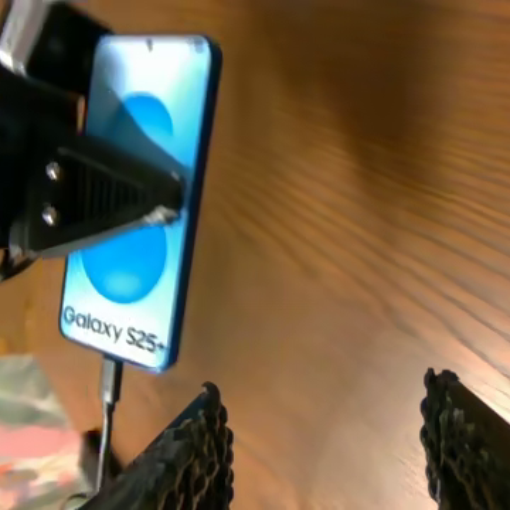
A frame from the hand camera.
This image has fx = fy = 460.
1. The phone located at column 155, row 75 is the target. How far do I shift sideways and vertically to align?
left: 7.2 centimetres, up: 5.8 centimetres
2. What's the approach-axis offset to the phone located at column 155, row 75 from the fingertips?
15.3 centimetres
